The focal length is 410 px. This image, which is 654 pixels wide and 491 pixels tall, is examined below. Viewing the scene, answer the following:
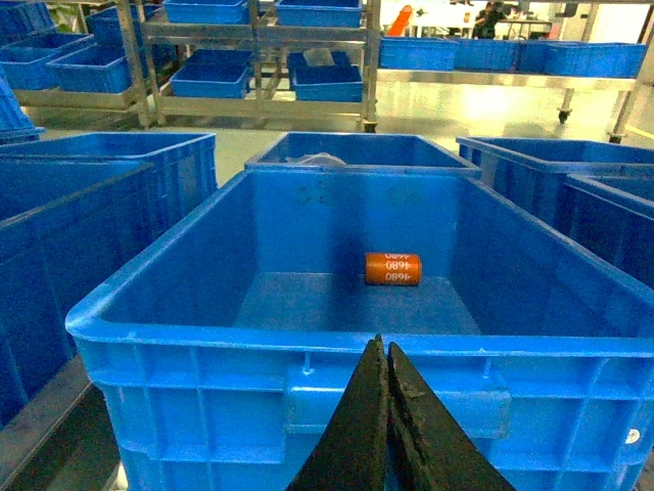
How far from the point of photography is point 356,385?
81 mm

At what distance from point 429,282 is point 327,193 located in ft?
0.66

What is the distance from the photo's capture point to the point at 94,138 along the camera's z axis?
100.8cm

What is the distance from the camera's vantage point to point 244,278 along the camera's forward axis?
0.55 m

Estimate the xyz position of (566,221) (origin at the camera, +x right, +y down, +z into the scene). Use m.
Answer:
(0.348, -0.050, 0.614)

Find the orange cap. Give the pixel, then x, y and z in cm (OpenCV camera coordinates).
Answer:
(393, 269), at (8.4, 2.1, 58.1)

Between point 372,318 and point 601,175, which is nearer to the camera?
point 372,318

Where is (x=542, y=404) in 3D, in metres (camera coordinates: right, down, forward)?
(0.103, 0.075, 0.203)

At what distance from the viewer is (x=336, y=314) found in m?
0.54

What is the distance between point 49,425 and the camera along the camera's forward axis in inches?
12.84

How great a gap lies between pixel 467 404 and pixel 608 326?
146 mm

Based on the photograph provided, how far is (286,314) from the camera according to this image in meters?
0.53

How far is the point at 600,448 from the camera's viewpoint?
0.725 feet

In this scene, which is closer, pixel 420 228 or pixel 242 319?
pixel 242 319

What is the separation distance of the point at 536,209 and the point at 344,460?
0.68 m

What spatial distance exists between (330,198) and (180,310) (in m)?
0.32

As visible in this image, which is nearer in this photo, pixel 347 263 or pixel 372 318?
pixel 372 318

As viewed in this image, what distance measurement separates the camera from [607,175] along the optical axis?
2.039 ft
